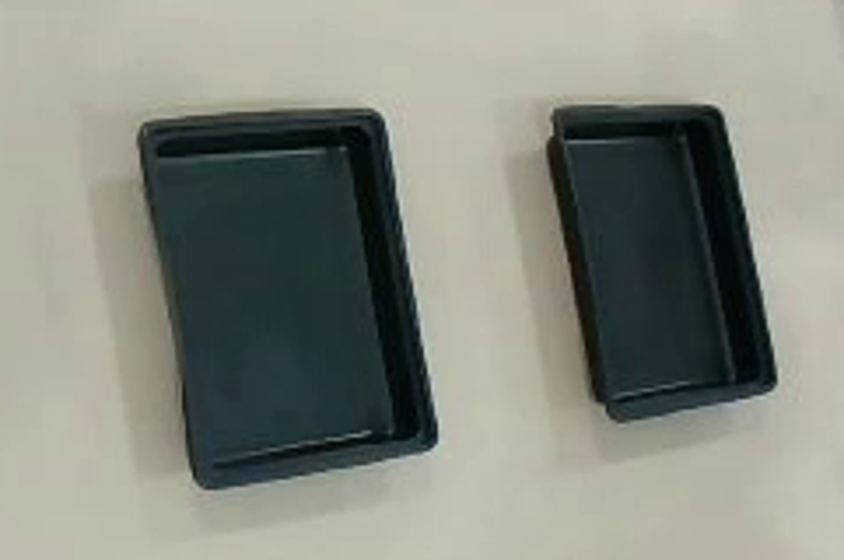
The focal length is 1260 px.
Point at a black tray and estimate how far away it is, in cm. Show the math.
Position in the image: (271, 204)
Edge pixels: (259, 117), (316, 469)
Size in pixels = √((316 − 259)² + (469 − 117)²) = 357 px
Physical size ≈ 18.8 cm
Distance = focal length × physical size / size in pixels = 1260 × 18.8 / 357 = 66.4 cm
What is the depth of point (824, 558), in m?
0.820
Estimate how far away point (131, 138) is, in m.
0.644
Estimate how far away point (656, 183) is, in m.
0.775
